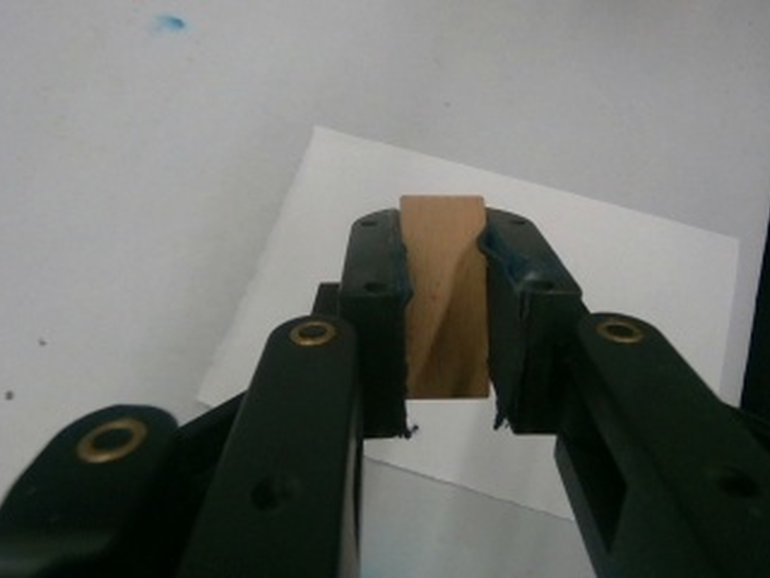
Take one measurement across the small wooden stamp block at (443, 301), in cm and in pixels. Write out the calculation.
True span ≈ 4.1 cm
Opposite edges: (443, 196), (443, 398)
Span in the image = 398 - 196 = 202 px
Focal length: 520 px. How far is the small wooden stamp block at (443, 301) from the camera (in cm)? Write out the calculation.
Distance = focal length × true span / span in the image = 520 × 4.1 / 202 = 10.6 cm
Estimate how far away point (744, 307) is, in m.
0.165
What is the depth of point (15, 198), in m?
0.180
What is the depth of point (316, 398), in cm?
6.5
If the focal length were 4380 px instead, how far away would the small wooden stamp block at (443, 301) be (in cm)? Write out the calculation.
Distance = focal length × true span / span in the image = 4380 × 4.1 / 202 = 88.9 cm
